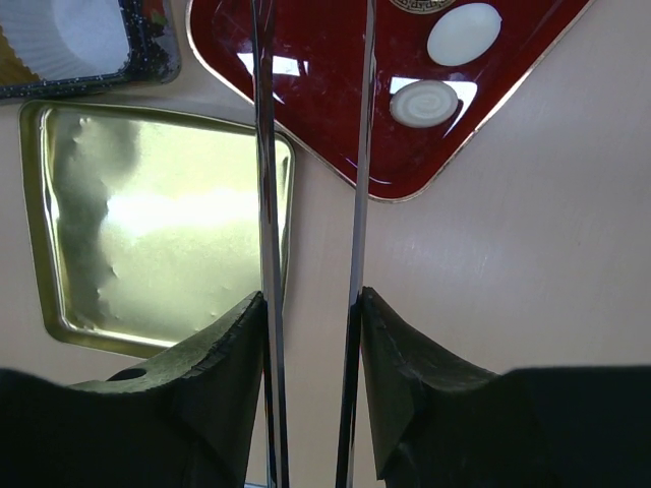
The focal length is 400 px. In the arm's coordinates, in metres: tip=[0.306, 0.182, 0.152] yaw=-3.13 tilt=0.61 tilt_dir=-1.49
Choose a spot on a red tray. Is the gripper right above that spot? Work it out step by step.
Red tray: pixel (319, 33)
Where the gripper would land: (329, 226)
Error right in the image ≈ -0.004 m
Error up in the image ≈ 0.115 m
Image right, in the arm's axes = (cos(yaw), sin(yaw)) = (cos(-3.13), sin(-3.13)) = (-1.000, -0.012)
Image up, in the arm's axes = (-sin(yaw), cos(yaw)) = (0.012, -1.000)
Move = error right × image right + error up × image up = -0.004 × (-1.000, -0.012) + 0.115 × (0.012, -1.000) = (0.005, -0.115) m
Target = tip + move = (0.306, 0.182) + (0.005, -0.115) = (0.311, 0.067) m
Distance to move = √(0.005² + (-0.115)²) = 0.115 m
Lined up (within 0.02 m)? 0.115 ≥ 0.02, so no
